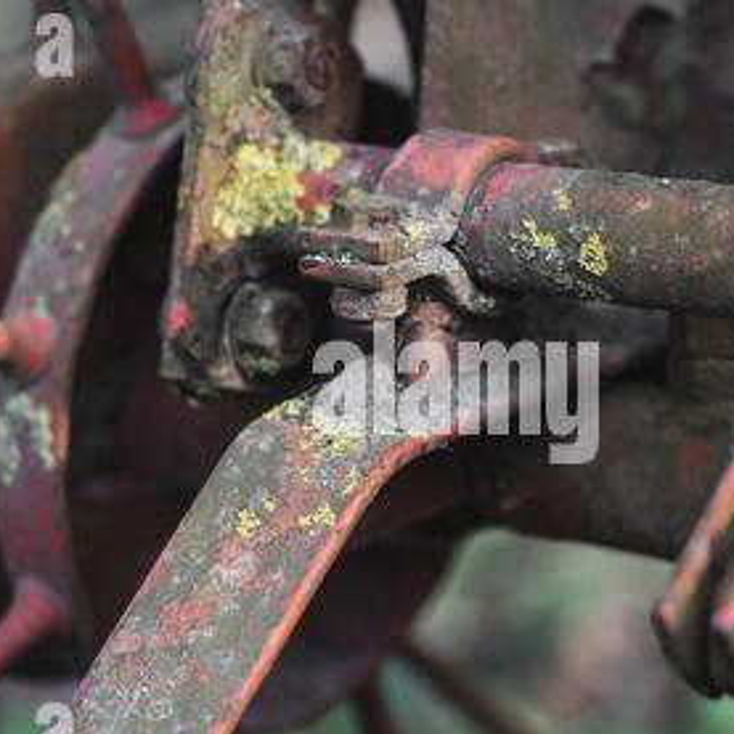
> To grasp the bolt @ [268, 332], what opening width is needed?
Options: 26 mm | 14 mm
26 mm
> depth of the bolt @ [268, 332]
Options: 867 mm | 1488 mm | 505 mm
867 mm
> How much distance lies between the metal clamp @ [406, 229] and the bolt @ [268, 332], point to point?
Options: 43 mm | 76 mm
76 mm
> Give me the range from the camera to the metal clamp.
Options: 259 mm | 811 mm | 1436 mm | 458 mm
811 mm
